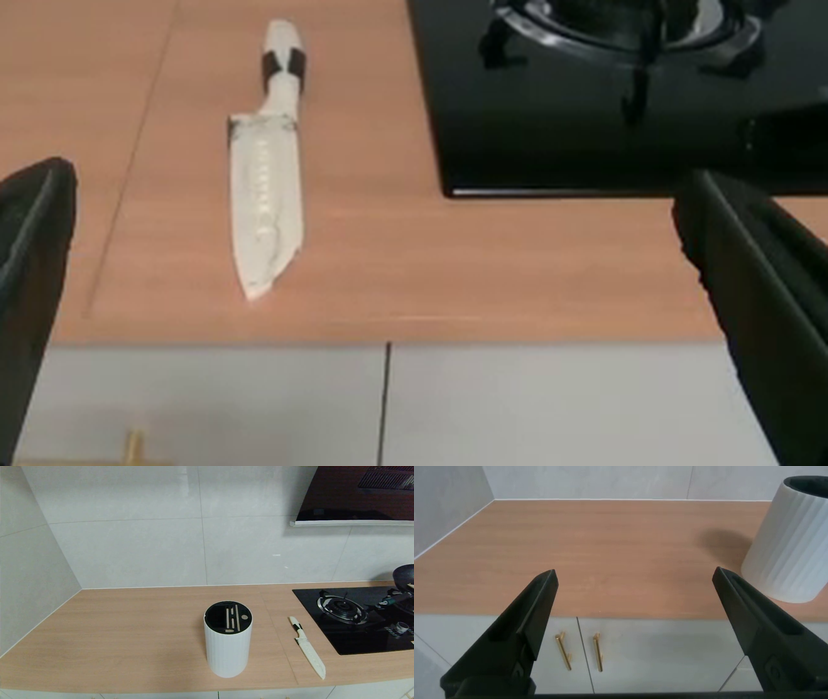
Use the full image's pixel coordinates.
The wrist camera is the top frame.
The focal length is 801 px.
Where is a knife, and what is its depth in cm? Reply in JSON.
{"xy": [271, 192], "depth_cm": 44.7}
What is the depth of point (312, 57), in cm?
57.8
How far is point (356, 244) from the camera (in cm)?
43.3
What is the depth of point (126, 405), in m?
0.456
